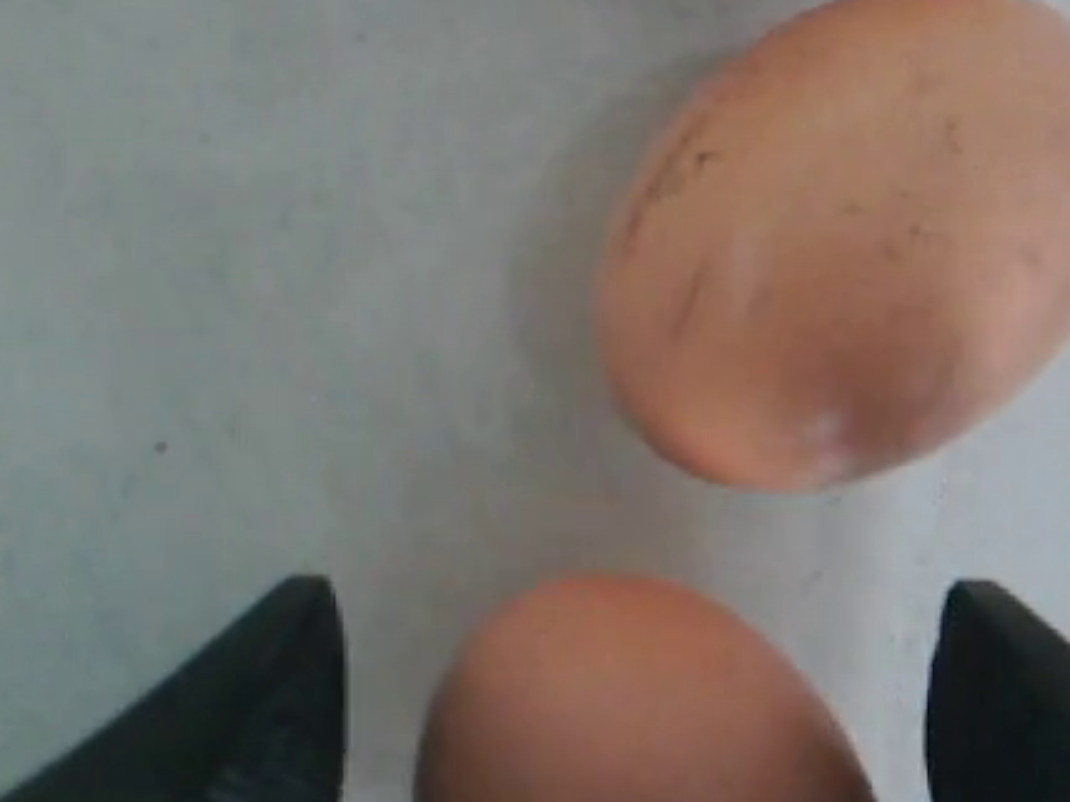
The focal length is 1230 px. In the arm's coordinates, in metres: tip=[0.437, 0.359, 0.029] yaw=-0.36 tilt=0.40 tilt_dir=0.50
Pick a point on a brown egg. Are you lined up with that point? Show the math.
Brown egg: pixel (645, 793)
Where the gripper would land: (647, 667)
Gap right in the picture ≈ -0.006 m
Gap up in the picture ≈ -0.004 m
Picture right, in the arm's axes = (cos(yaw), sin(yaw)) = (cos(-0.36), sin(-0.36)) = (0.936, -0.352)
Picture up, in the arm's axes = (-sin(yaw), cos(yaw)) = (0.352, 0.936)
Move = gap right × picture right + gap up × picture up = -0.006 × (0.936, -0.352) + (-0.004) × (0.352, 0.936) = (-0.007, -0.002) m
Target = tip + move = (0.437, 0.359) + (-0.007, -0.002) = (0.430, 0.357) m
Length of the move = √((-0.007)² + (-0.002)²) = 0.007 m
Lined up (within 0.02 m)? 0.007 < 0.02, so yes
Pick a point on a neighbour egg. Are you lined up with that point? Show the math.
Neighbour egg: pixel (870, 239)
Where the gripper would land: (647, 667)
Gap right in the picture ≈ 0.014 m
Gap up in the picture ≈ 0.042 m
Picture right, in the arm's axes = (cos(yaw), sin(yaw)) = (cos(-0.36), sin(-0.36)) = (0.936, -0.352)
Picture up, in the arm's axes = (-sin(yaw), cos(yaw)) = (0.352, 0.936)
Move = gap right × picture right + gap up × picture up = 0.014 × (0.936, -0.352) + 0.042 × (0.352, 0.936) = (0.028, 0.034) m
Target = tip + move = (0.437, 0.359) + (0.028, 0.034) = (0.465, 0.393) m
Length of the move = √(0.028² + 0.034²) = 0.044 m
Lined up (within 0.02 m)? 0.044 ≥ 0.02, so no
